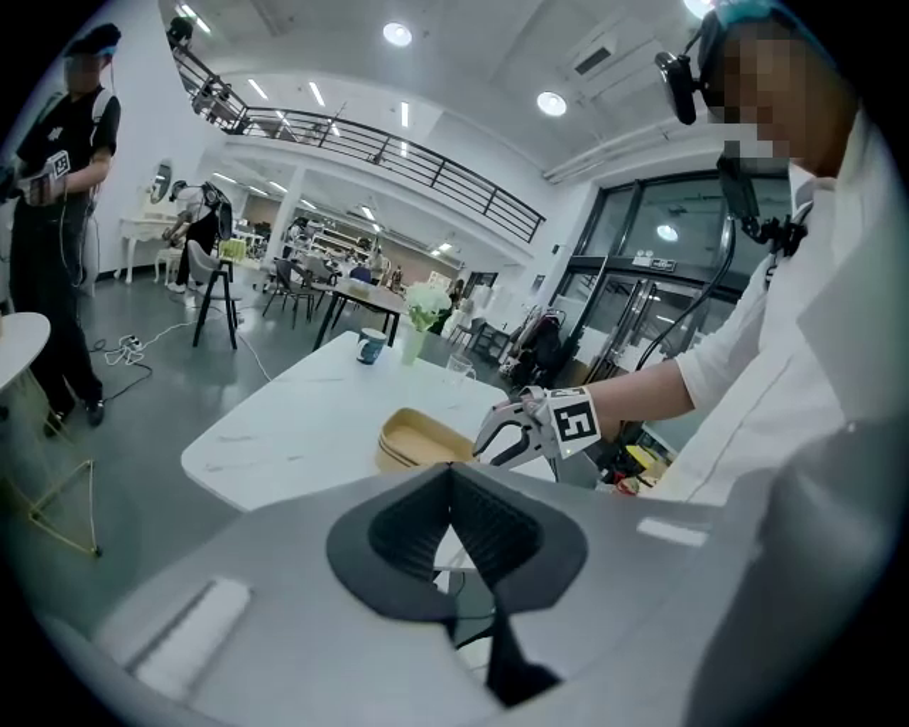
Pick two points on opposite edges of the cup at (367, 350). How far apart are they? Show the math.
Actual size ≈ 9.8 cm
Edges: (364, 362), (375, 330)
Apparent size = √((375 - 364)² + (362 - 330)²) = 34 px
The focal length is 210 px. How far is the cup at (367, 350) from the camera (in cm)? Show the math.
Distance = focal length × actual size / apparent size = 210 × 9.8 / 34 = 60.5 cm
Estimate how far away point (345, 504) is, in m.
0.064
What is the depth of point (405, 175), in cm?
286.2
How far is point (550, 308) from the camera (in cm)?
313.3
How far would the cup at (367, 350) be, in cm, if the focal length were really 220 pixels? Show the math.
Distance = focal length × actual size / apparent size = 220 × 9.8 / 34 = 63.4 cm
